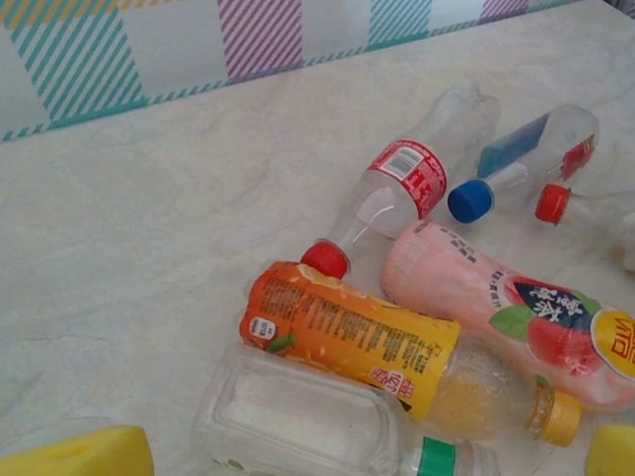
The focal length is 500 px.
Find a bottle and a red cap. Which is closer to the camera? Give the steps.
Bottle: pixel (543, 152), depth ≈ 41.5 cm
Red cap: pixel (323, 255), depth ≈ 33.1 cm
Comparison: 33.1 < 41.5
Closer to the camera: red cap
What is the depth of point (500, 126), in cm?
50.8
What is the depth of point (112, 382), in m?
0.31
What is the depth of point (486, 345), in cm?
29.2
